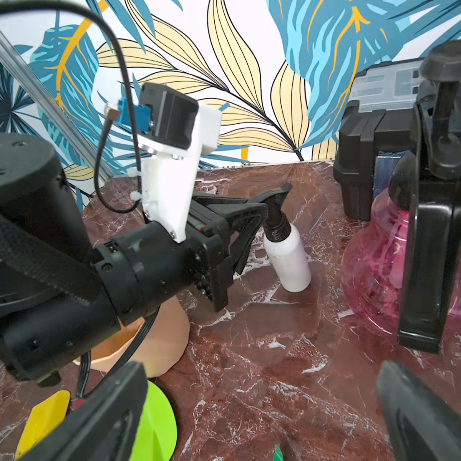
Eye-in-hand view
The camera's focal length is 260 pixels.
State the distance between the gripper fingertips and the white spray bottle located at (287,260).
Approx. 24.3 centimetres.

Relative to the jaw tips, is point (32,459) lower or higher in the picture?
Lower.

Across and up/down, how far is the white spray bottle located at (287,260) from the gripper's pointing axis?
Right 3.2 centimetres and down 9.8 centimetres.

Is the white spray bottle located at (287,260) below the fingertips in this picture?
No.

